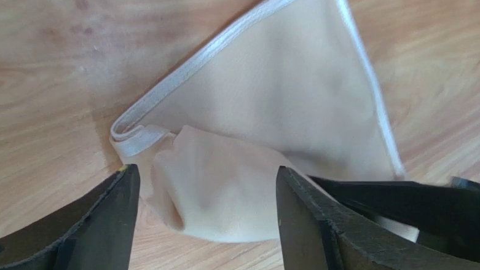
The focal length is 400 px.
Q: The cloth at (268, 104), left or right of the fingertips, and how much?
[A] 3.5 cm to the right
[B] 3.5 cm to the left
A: A
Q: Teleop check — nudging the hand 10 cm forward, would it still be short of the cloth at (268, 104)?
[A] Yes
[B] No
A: B
